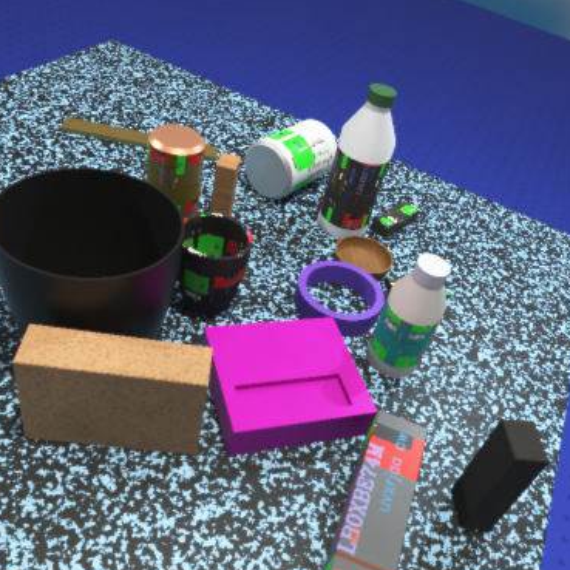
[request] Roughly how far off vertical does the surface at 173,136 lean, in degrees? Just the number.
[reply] 90
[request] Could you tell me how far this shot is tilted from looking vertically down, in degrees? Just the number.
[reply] 50
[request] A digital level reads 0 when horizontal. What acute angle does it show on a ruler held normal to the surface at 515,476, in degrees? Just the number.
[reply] 0
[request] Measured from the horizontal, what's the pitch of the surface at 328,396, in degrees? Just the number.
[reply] 0
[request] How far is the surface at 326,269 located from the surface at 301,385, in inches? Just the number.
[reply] 7.0
